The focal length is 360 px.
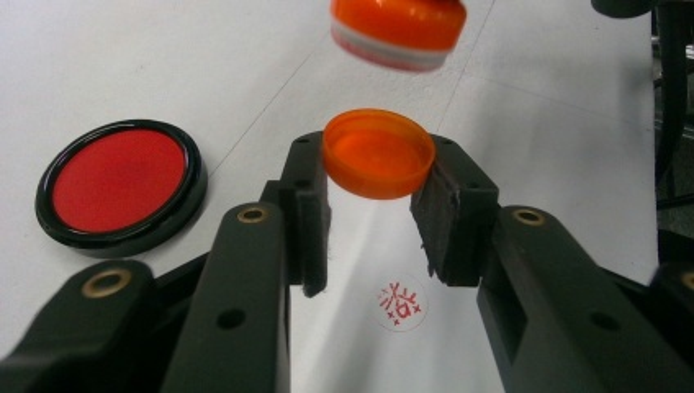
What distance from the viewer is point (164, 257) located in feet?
0.493

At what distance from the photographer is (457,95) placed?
207mm

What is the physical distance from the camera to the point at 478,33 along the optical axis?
0.240 meters

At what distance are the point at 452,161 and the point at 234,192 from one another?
116 millimetres

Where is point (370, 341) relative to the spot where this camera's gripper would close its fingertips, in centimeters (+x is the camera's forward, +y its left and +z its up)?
(2.6, -0.4, -5.9)

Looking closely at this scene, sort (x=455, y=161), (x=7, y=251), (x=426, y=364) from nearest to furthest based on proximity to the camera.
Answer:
(x=455, y=161) < (x=426, y=364) < (x=7, y=251)

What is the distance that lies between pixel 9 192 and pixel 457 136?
0.726 feet

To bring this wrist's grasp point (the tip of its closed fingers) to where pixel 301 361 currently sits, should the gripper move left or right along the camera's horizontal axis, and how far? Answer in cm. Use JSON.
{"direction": "left", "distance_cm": 2.1}

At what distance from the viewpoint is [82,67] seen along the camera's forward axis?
21.4 cm

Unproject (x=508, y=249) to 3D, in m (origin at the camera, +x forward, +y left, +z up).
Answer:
(0.066, -0.030, -0.010)

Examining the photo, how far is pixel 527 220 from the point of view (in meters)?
0.072

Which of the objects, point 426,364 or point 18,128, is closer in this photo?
point 426,364

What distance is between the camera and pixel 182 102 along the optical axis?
20.0cm

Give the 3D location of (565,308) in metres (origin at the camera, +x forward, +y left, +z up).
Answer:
(0.051, -0.032, -0.016)

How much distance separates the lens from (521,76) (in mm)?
218

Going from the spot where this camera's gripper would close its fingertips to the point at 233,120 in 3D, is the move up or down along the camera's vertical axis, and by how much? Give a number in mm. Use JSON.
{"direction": "up", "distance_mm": 37}

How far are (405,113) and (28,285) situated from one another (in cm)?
18.9

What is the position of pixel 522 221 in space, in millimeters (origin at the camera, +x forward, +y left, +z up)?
(71, -35, -5)

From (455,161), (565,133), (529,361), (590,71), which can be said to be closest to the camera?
(529,361)

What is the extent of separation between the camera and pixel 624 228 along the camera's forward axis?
16.2 centimetres

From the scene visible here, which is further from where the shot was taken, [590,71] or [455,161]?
[590,71]

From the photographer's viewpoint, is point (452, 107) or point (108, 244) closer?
point (108, 244)

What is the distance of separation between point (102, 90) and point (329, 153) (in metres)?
0.191

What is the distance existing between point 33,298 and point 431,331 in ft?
0.516

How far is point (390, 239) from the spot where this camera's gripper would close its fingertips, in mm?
56

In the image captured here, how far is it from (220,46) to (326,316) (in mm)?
184

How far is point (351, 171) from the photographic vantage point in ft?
0.248
